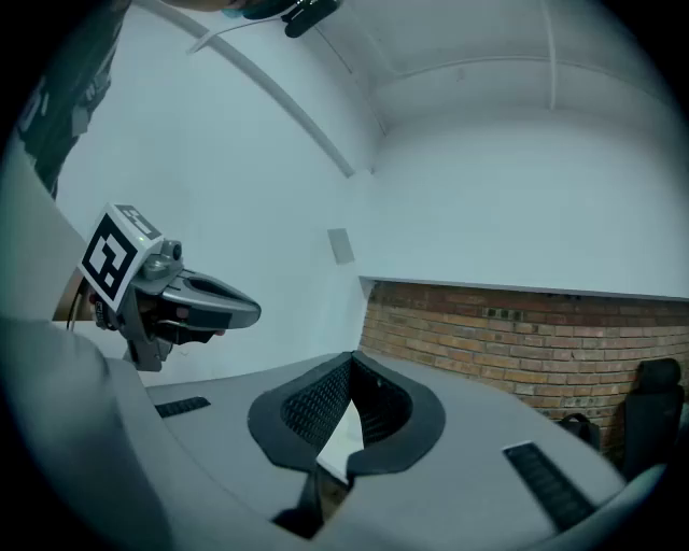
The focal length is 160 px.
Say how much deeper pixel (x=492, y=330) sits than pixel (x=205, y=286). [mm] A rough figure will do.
That's about 460 mm.
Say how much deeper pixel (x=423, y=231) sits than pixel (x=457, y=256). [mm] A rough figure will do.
That's about 142 mm.
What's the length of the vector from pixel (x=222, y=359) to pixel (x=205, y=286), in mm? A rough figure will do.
Around 654 mm.
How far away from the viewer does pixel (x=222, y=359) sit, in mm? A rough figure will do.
I'd estimate 553 mm.
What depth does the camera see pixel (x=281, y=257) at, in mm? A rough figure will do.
Close to 776 mm.
